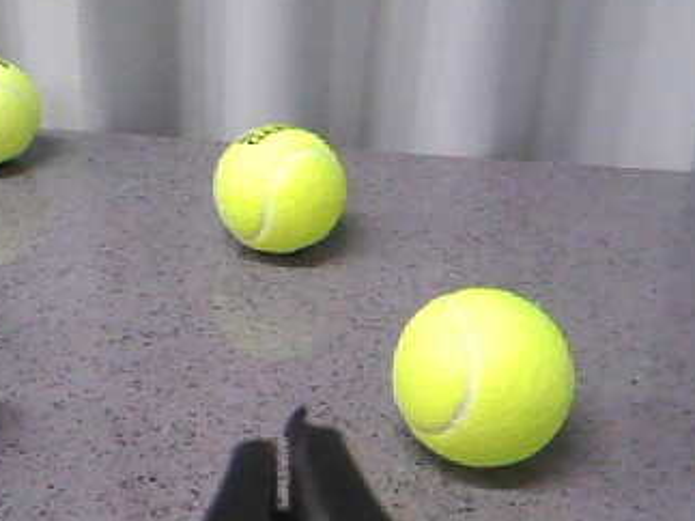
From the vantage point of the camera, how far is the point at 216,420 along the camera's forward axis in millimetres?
425

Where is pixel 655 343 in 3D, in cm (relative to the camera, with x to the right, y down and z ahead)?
(14.1, 3.8, 50.5)

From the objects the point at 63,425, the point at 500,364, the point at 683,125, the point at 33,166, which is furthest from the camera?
the point at 683,125

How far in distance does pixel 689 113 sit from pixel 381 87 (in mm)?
194

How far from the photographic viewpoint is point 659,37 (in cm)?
67.4

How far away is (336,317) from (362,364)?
41 mm

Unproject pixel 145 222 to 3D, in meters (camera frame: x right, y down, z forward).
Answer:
(-0.112, -0.021, 0.579)

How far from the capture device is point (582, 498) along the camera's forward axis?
0.40 metres

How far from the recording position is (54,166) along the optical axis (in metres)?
0.64

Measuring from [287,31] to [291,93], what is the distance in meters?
0.04

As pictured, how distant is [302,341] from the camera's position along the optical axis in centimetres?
48.2

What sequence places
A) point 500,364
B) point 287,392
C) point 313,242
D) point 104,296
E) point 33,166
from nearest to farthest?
1. point 500,364
2. point 287,392
3. point 104,296
4. point 313,242
5. point 33,166

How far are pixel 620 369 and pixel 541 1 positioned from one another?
0.29 meters

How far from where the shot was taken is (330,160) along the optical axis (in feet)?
1.77

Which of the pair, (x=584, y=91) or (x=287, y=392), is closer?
(x=287, y=392)

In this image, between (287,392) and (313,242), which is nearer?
(287,392)

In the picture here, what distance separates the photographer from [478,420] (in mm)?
381

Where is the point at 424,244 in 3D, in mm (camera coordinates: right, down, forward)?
(42, -9, 581)

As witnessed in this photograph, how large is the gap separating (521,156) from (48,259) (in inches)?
13.38

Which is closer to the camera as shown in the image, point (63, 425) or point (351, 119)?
point (63, 425)

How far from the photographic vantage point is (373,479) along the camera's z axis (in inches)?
15.77

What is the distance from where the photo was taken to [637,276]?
564 mm
